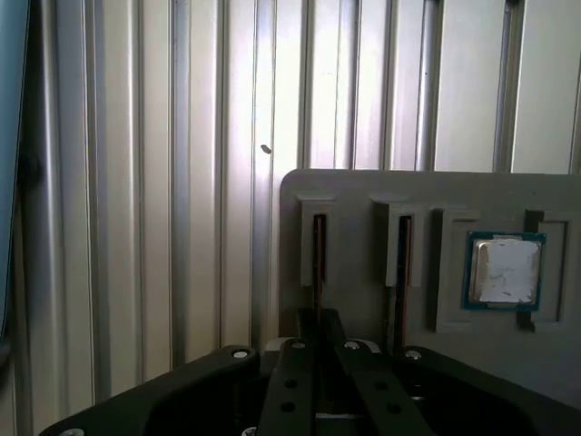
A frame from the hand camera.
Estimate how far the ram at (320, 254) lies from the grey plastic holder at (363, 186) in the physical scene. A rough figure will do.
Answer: 0.04 m
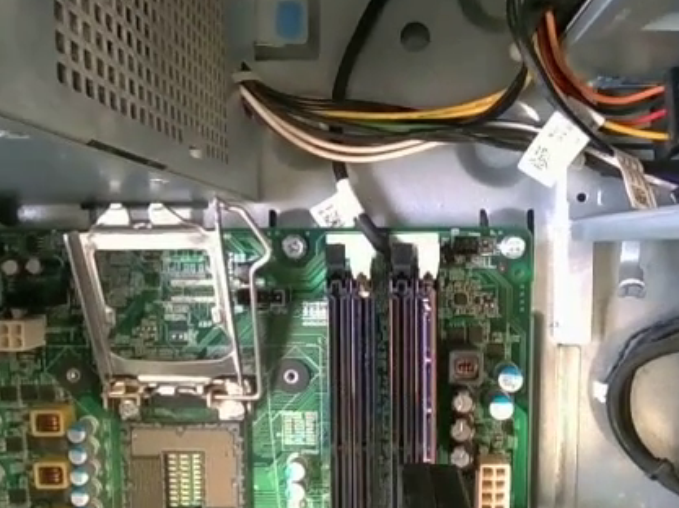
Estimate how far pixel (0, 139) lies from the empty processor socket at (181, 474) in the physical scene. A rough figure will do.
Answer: 0.16 m
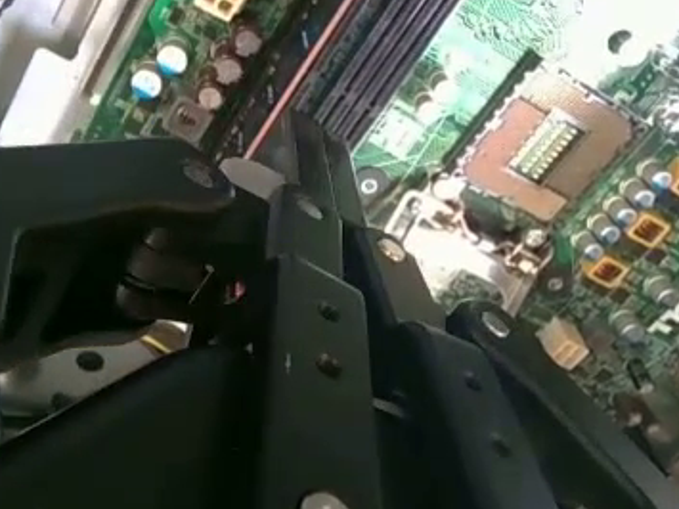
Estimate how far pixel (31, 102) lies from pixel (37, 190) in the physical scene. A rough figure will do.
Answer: 0.13 m
